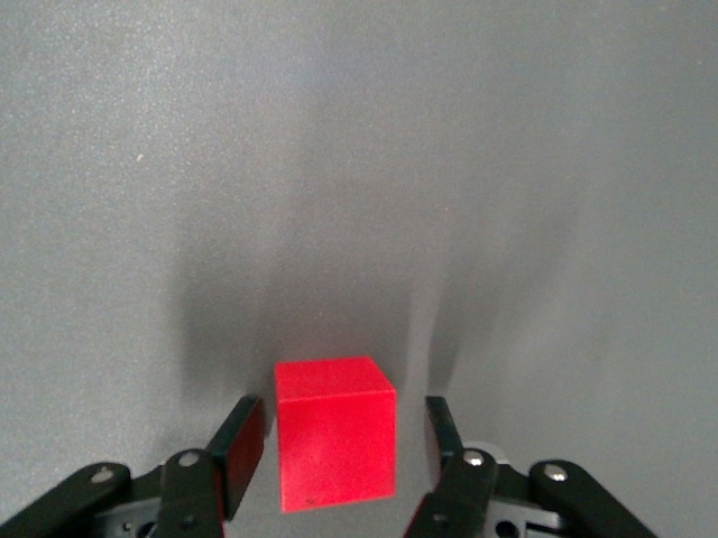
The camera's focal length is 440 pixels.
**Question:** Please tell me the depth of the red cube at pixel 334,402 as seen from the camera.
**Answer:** It's about 4.9 in away.

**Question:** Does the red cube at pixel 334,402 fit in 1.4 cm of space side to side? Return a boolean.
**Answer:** false

